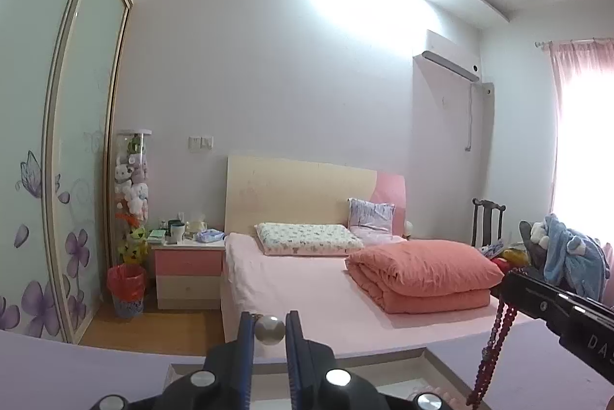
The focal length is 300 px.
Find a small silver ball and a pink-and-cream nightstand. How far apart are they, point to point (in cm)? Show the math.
Small silver ball: pixel (270, 330), depth ≈ 12.7 cm
Pink-and-cream nightstand: pixel (188, 278), depth ≈ 185.0 cm
Difference in the image plane ≈ 53.8 cm
Depth difference = 185.0 - 12.7 = 172.3 cm
Total distance = √(difference in the image plane² + depth difference²) = √(53.8² + 172.3²) = 180.5 cm
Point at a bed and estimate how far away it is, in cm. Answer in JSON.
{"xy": [295, 286], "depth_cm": 139.1}
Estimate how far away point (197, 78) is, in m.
1.852
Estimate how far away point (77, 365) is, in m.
0.293
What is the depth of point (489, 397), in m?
0.277
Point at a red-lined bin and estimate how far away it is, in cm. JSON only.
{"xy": [126, 288], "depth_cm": 166.6}
